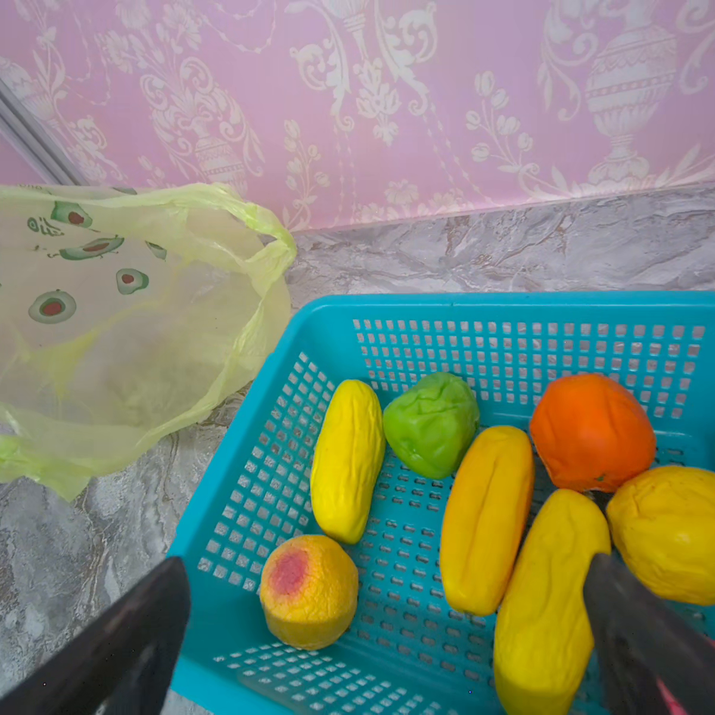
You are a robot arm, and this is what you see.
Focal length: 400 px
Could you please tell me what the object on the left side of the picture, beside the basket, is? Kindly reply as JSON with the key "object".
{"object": "plastic bag"}

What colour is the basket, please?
The basket is turquoise blue.

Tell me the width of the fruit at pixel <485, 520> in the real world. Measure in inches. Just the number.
1.9

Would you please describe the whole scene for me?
A perforated basket holding several wrinkled, fruit-like objects in yellow, orange and green sits on a grey marbled surface. A thin, translucent item with avocado pictures lies to its left, and a pink wall with white ornate patterns is behind. Dark, blurry gripper fingers show at the bottom edge.

